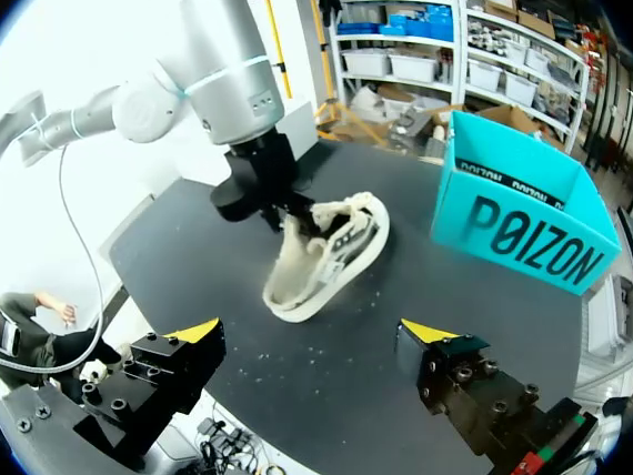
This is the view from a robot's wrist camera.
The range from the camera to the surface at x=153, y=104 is 0.178 m.
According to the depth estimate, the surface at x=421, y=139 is 1.557 m from the camera.
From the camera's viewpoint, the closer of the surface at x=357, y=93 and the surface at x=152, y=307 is the surface at x=152, y=307.
